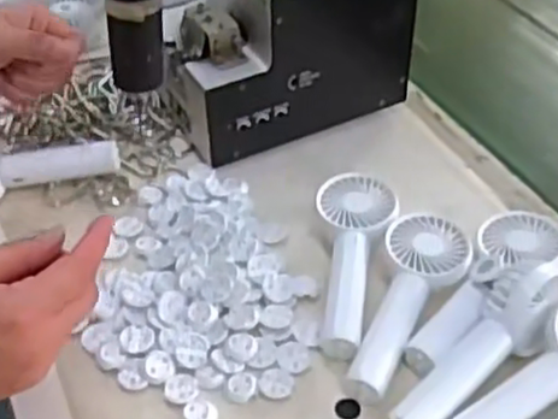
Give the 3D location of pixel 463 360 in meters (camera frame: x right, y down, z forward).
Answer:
(0.108, 0.089, 0.495)

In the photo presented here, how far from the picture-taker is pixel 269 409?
497mm

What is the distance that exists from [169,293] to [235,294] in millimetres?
44

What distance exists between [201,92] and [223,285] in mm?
152

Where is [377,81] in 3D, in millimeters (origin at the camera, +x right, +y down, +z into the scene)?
(80, -104, 682)

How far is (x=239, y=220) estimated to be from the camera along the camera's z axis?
1.954ft

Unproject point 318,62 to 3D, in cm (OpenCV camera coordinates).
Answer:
(3.0, -11.2, 63.4)

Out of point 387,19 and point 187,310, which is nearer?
point 187,310

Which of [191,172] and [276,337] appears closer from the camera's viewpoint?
[276,337]

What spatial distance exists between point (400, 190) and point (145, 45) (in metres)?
0.233

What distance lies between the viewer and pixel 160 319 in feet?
1.735

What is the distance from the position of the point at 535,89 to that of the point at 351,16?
235 mm

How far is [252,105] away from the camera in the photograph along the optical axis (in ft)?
2.060

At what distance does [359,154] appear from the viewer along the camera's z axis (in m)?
0.669

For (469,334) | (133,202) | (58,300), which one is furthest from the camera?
(133,202)

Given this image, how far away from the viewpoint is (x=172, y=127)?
690 mm

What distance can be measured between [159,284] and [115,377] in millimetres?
73

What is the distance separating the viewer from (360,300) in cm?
53.3

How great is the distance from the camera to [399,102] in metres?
0.710

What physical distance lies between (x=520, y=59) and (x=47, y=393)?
1.743ft

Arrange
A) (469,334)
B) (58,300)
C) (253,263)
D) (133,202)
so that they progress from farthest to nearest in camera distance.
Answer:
(133,202) → (253,263) → (469,334) → (58,300)

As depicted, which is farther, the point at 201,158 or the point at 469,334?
the point at 201,158

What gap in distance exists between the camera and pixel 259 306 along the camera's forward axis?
54.0 centimetres
